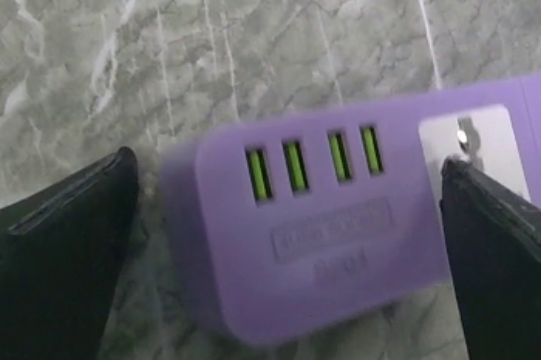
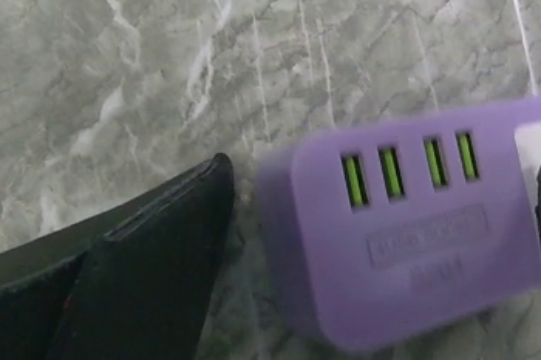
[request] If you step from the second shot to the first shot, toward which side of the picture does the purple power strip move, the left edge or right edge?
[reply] Left edge.
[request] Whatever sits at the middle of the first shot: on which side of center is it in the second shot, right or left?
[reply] Right.
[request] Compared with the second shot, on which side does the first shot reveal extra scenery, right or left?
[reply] Right.
